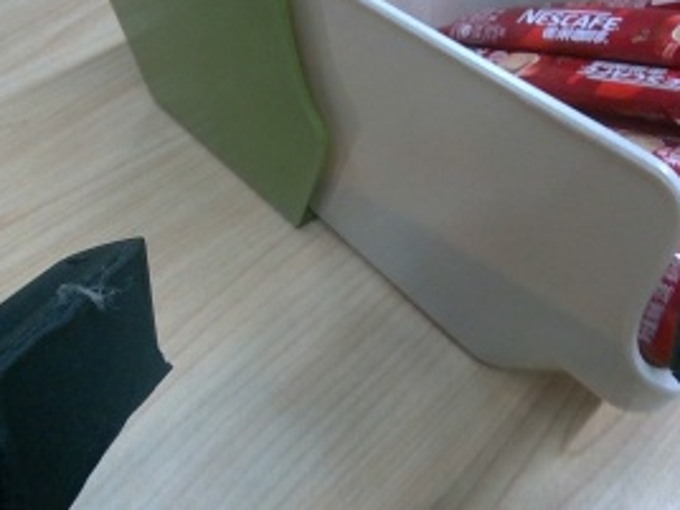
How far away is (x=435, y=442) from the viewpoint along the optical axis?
0.570 ft

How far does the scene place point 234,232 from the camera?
0.23 meters

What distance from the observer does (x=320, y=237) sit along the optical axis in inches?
8.81

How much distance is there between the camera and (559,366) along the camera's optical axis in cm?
14.6

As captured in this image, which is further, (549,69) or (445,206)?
(549,69)

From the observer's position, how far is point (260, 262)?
219mm

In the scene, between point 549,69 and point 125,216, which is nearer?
point 549,69

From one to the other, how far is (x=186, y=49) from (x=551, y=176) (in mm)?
155

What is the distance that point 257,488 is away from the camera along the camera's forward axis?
0.17m

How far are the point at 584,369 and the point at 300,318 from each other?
0.10 metres

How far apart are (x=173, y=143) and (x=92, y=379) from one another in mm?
207

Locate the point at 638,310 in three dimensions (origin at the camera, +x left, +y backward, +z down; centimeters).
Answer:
(-5.3, -9.5, 1.0)

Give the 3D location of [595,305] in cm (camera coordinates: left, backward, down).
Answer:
(-5.0, -10.5, 1.0)

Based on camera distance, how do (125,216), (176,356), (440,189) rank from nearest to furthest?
(440,189) < (176,356) < (125,216)

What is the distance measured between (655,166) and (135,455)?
0.559ft

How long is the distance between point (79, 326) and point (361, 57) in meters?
0.09

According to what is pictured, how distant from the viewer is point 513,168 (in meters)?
0.10

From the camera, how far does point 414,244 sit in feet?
0.55

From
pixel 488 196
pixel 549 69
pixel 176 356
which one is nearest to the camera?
pixel 488 196

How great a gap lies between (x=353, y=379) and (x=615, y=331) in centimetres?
10.1

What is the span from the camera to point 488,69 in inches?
3.89

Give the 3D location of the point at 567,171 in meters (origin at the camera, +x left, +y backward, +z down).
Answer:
(-0.038, -0.089, -0.014)

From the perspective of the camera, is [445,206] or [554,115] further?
[445,206]
